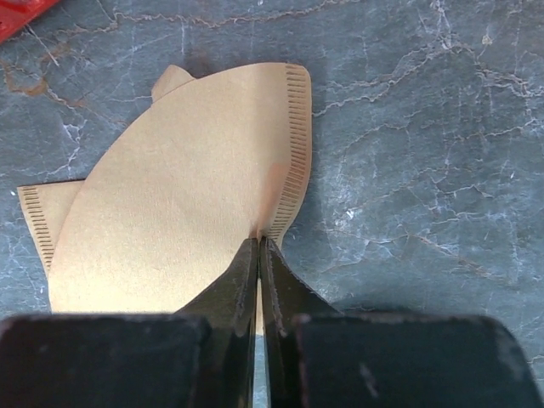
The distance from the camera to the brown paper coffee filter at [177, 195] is 14.7 cm.
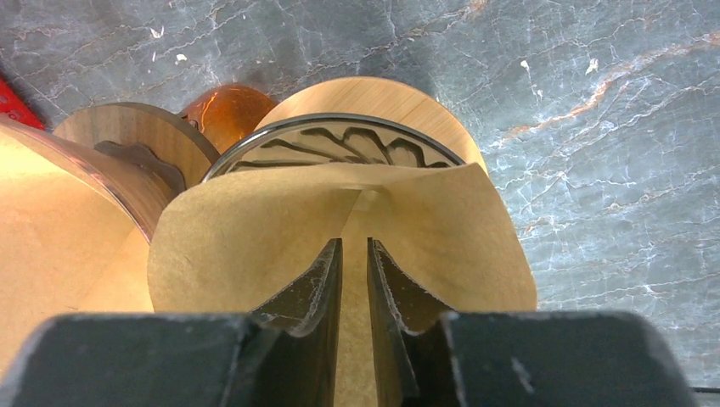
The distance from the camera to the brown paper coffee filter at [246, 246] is 11.3 cm.
